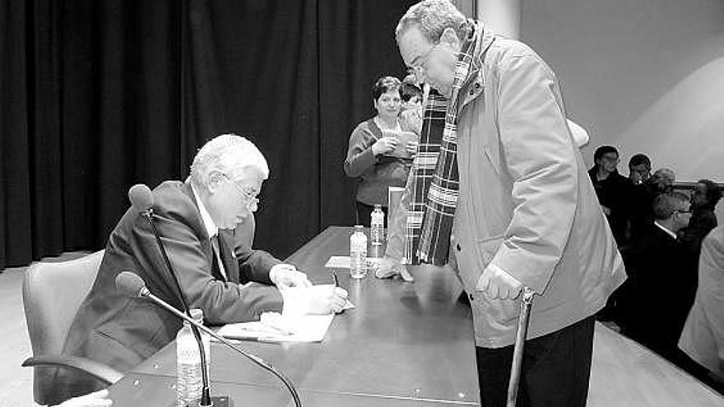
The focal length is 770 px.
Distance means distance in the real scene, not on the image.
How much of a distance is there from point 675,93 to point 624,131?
39 cm

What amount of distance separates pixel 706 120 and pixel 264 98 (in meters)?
3.36

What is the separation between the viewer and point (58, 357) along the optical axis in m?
1.81

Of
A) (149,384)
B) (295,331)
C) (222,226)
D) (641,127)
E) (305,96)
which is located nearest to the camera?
(149,384)

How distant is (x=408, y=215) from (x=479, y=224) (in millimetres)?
433

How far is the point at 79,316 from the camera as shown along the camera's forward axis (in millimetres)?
1943

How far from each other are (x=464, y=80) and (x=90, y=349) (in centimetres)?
110

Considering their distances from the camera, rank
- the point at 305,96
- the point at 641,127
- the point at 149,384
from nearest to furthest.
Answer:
1. the point at 149,384
2. the point at 641,127
3. the point at 305,96

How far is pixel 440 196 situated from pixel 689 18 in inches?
138

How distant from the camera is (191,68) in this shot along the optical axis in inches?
247

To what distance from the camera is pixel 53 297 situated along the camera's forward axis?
201cm

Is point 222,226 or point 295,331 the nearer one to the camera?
point 295,331

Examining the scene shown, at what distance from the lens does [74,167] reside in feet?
21.9

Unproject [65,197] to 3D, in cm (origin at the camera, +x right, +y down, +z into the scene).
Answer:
(-258, -5, 665)

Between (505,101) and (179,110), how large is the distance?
5.18m

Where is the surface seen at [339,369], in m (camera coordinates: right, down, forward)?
(-0.05, 0.34, 1.58)

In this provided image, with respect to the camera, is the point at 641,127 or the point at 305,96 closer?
the point at 641,127

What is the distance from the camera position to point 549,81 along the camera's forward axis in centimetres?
167

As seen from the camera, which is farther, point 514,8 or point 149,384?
point 514,8

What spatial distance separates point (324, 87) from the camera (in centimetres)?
612

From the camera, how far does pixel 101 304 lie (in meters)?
1.91

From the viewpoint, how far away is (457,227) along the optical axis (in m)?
1.82

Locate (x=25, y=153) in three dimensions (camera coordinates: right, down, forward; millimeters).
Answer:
(-2616, -390, 5949)
